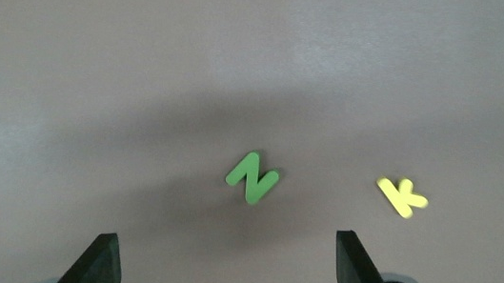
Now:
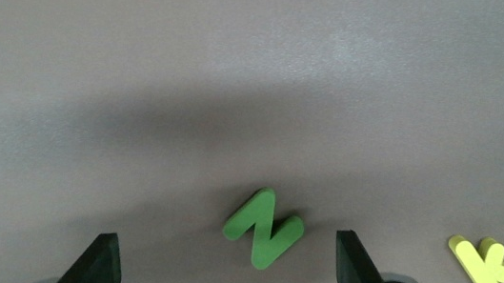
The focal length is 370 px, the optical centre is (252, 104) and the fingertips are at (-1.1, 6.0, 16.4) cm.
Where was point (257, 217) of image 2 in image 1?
[248, 169]
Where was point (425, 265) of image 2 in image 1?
[361, 195]
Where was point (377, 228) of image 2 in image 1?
[329, 174]
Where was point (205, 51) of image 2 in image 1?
[208, 62]
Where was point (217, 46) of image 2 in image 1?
[216, 57]
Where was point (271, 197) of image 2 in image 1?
[256, 157]
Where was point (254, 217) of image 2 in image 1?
[246, 170]
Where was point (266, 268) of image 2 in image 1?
[256, 203]
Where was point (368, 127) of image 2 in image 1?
[319, 107]
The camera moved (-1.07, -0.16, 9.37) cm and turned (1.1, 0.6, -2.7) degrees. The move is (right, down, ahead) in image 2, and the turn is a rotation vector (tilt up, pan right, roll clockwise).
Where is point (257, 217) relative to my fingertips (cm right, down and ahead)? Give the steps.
Match in image 1: (248, 169)
Lens distortion: small
Corrected for the turn = (248, 169) rotated by (-1.1, -0.6, 2.7) degrees = (241, 176)
Shift in y = 176 - 217 = -41 px
Pixels from centre = 176 - 104 = 72 px
Depth = (focal length × move down - pixels from centre × move ahead) / shift = (370 × (-0.16) - 72 × 9.37) / (-41) = (-59.2 - 674.64) / (-41) = -733.84 / (-41) = 17.9 cm
Right of the camera = (x - centre x) × depth / focal length = (257 - 252) × 17.9 / 370 = 0.2 cm
Down from the camera = (y - centre y) × depth / focal length = (217 - 104) × 17.9 / 370 = 5.5 cm
From the fingertips = (right, down, depth) - fingertips = (0.2, 5.5, 17.9) - (-1.1, 6.0, 16.4) = (1.3, -0.5, 1.5) cm
Between the fingers? no
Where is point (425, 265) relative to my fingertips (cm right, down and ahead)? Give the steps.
Match in image 1: (361, 195)
Lens distortion: small
Corrected for the turn = (361, 195) rotated by (-1.1, -0.6, 2.7) degrees = (353, 207)
Shift in x = 353 - 425 = -72 px
Pixels from centre = 353 - 252 = 101 px
Depth = (focal length × move right - pixels from centre × move ahead) / shift = (370 × (-1.07) - 101 × 9.37) / (-72) = (-395.9 - 946.37) / (-72) = -1342.27 / (-72) = 18.6 cm
Right of the camera = (x - centre x) × depth / focal length = (425 - 252) × 18.6 / 370 = 8.7 cm
Down from the camera = (y - centre y) × depth / focal length = (265 - 104) × 18.6 / 370 = 8.1 cm
From the fingertips = (right, down, depth) - fingertips = (8.7, 8.1, 18.6) - (-1.1, 6.0, 16.4) = (9.8, 2.1, 2.2) cm
Between the fingers? no
